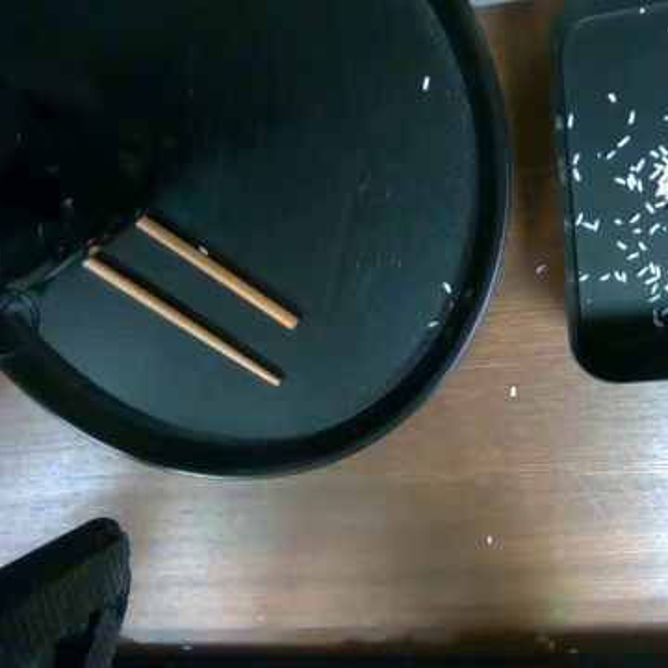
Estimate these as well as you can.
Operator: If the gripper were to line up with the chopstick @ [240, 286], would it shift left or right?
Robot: For the chopstick @ [240, 286], it's left.
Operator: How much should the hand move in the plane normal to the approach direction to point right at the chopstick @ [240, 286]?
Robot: Go 10.5 centimeters left and 5.4 centimeters down.
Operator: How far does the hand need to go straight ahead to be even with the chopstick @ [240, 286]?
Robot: Around 27.0 centimeters to go.
